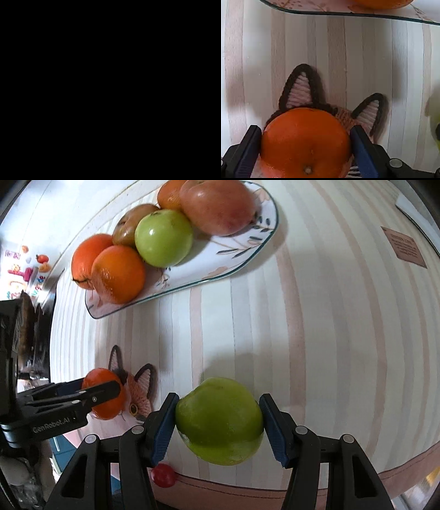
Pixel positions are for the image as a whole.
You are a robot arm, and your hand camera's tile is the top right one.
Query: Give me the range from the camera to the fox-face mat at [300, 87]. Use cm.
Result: around 13.4 cm
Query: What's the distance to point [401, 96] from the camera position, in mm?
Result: around 155 mm
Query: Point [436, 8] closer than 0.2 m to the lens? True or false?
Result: true
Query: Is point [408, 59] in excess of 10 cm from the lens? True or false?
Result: true
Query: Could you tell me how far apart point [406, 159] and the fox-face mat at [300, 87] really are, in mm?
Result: around 132 mm
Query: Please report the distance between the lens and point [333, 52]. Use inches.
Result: around 5.4 in
